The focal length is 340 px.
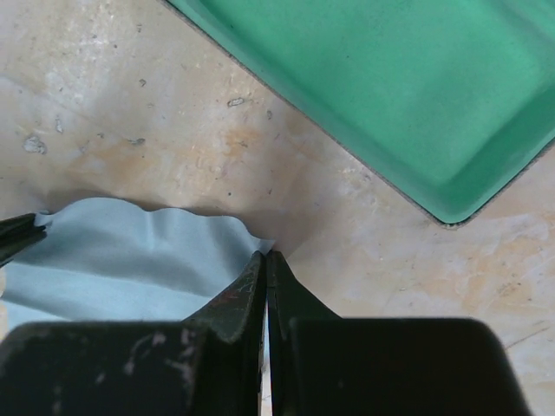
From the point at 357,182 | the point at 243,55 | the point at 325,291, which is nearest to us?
the point at 243,55

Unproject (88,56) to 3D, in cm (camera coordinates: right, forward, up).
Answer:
(-6.8, 12.1, 5.6)

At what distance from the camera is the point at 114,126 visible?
0.430 ft

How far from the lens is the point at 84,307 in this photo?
0.549 ft

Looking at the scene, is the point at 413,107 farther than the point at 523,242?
No

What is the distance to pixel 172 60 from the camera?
120mm

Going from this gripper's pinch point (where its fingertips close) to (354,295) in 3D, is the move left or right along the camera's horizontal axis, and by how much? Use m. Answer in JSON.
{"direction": "right", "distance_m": 0.039}

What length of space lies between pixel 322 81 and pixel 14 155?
0.128 m

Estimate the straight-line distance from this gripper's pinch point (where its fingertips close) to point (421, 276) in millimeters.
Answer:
69

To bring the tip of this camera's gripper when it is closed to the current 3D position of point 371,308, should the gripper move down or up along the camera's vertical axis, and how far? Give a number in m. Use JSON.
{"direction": "down", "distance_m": 0.026}

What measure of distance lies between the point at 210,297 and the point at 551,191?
149mm

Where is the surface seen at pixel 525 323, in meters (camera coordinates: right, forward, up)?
(0.117, 0.158, -0.053)

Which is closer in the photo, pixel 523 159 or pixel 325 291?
pixel 523 159

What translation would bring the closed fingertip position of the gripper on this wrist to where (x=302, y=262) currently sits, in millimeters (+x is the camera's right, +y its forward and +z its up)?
(15, 2, -3)

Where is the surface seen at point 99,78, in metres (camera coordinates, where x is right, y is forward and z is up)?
(-0.066, 0.124, 0.049)

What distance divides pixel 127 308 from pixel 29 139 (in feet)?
0.285

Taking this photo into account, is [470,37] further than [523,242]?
No

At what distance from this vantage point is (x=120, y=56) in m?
0.121

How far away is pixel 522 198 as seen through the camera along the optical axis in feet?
0.437

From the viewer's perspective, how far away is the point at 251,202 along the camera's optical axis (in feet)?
0.462

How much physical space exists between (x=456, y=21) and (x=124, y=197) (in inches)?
5.48

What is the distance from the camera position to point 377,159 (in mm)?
120

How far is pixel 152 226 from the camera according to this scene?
14.6cm

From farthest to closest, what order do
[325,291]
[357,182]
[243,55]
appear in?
[325,291]
[357,182]
[243,55]

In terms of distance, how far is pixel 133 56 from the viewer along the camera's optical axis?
12.0 cm
